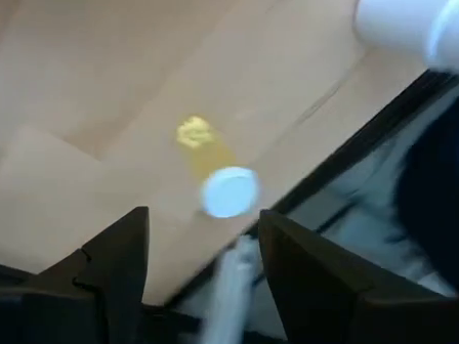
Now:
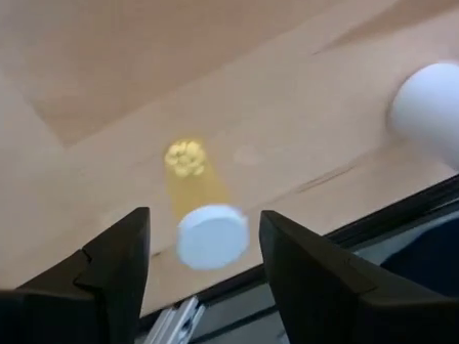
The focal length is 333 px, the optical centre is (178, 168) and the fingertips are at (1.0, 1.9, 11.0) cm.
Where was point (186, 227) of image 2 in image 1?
[206, 191]
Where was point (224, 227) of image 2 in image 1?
[237, 183]
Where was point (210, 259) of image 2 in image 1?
[233, 209]
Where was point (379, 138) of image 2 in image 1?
[355, 52]
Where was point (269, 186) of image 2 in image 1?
[270, 128]
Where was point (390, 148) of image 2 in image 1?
[367, 57]
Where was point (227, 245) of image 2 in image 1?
[243, 194]
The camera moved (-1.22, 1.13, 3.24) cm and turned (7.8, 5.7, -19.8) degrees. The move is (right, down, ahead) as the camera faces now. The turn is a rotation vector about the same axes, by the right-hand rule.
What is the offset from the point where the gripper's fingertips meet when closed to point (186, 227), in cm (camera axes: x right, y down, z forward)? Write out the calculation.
Match in image 1: (206, 191)
Lens distortion: small
Without the rotation = (206, 191) rotated by (-7.8, -5.7, 19.8) degrees = (156, 239)
Disparity in x = 156 - 186 = -30 px
Pixels from centre = 156 - 178 = -22 px
Depth = (focal length · move right - pixels from centre · move ahead) / disparity = (333 · (-1.22) - (-22) · 3.24) / (-30) = (-406.26 - (-71.28)) / (-30) = -334.98 / (-30) = 11.2 cm
Right of the camera = (x - centre x) · depth / focal length = (186 - 178) · 11.2 / 333 = 0.3 cm
Down from the camera = (y - centre y) · depth / focal length = (227 - 168) · 11.2 / 333 = 2.0 cm
Offset = (right, down, depth) - fingertips = (0.3, 2.0, 11.2) - (1.0, 1.9, 11.0) = (-0.7, 0.1, 0.2) cm
Between the fingers? yes
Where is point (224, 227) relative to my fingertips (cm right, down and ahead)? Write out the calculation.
Match in image 1: (237, 183)
Lens distortion: small
Without the rotation = (237, 183) rotated by (-7.8, -5.7, 19.8) degrees = (188, 241)
Disparity in x = 188 - 224 = -36 px
Pixels from centre = 188 - 178 = 10 px
Depth = (focal length · move right - pixels from centre · move ahead) / disparity = (333 · (-1.22) - 10 · 3.24) / (-36) = (-406.26 - 32.4) / (-36) = -438.66 / (-36) = 12.2 cm
Right of the camera = (x - centre x) · depth / focal length = (224 - 178) · 12.2 / 333 = 1.7 cm
Down from the camera = (y - centre y) · depth / focal length = (227 - 168) · 12.2 / 333 = 2.2 cm
Offset = (right, down, depth) - fingertips = (1.7, 2.2, 12.2) - (1.0, 1.9, 11.0) = (0.7, 0.3, 1.2) cm
Between the fingers? maybe
